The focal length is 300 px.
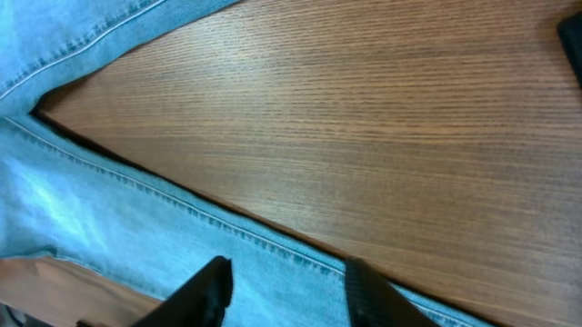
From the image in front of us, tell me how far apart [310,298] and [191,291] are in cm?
22.9

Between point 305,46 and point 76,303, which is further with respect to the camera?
point 76,303

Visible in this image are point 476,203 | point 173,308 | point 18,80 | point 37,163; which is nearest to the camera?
point 173,308

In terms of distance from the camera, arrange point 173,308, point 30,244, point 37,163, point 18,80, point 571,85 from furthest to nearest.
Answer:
point 30,244
point 37,163
point 18,80
point 571,85
point 173,308

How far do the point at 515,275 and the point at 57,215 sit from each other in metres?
0.522

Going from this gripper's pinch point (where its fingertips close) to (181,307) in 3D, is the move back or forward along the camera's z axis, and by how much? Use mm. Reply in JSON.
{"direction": "back", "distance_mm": 35}

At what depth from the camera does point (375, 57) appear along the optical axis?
18.0cm

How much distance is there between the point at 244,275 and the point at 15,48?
1.099 ft

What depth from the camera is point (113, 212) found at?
13.81 inches

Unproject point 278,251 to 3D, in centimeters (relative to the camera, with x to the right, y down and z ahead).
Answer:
(-0.9, 8.0, 26.7)

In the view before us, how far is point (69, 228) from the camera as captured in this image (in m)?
0.410

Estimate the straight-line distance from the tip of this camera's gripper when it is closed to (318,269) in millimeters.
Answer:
173

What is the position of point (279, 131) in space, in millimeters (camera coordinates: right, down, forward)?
(-7, -24, 224)

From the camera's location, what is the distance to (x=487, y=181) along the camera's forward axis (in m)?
0.179

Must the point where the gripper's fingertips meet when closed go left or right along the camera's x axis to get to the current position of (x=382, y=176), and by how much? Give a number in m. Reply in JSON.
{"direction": "right", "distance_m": 0.066}

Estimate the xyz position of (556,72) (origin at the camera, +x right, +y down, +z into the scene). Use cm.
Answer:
(13.7, -4.6, 14.9)

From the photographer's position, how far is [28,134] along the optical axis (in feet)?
1.186

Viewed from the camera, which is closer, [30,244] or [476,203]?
[476,203]

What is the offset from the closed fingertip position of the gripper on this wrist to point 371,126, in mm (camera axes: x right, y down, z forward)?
(55, -59, 101)

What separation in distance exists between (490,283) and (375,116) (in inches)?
5.54

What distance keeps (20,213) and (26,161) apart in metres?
0.121

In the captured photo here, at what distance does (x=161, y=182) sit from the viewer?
0.297 m

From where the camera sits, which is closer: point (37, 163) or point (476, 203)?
point (476, 203)

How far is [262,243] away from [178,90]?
154 mm

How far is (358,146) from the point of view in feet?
0.670

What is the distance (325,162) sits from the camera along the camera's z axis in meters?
0.218

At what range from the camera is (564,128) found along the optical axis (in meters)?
0.156
